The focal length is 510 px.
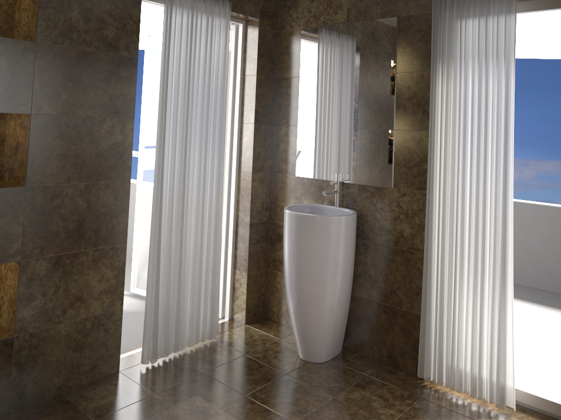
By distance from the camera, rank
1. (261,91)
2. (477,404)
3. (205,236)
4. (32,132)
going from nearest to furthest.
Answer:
(32,132) < (477,404) < (205,236) < (261,91)

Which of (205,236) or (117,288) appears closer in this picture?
(117,288)

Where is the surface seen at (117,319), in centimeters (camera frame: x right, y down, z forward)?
(-92, 60, 305)

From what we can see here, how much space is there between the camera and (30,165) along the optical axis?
251 centimetres

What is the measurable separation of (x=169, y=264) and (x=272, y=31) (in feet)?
5.93

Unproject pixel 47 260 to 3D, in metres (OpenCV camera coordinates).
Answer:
(-1.18, 0.24, 2.67)

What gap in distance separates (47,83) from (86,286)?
3.61 feet

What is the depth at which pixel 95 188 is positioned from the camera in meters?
2.79

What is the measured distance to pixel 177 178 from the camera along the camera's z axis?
3139mm

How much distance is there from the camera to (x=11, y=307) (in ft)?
8.66

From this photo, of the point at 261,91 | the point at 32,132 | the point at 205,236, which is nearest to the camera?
the point at 32,132

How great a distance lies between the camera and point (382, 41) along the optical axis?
3.10 metres

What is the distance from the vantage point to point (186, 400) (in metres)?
2.63

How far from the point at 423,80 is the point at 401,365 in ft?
5.60

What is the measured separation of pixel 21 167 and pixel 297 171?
181 cm

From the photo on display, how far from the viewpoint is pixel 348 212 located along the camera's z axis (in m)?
3.34

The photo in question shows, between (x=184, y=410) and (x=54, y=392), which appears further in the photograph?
(x=54, y=392)

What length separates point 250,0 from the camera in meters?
3.42

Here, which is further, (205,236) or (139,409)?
(205,236)

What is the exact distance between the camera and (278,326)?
388cm

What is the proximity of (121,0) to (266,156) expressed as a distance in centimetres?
157

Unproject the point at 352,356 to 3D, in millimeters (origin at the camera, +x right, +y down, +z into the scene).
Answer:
(452, 888, 3469)

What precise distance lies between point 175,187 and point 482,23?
6.66 ft
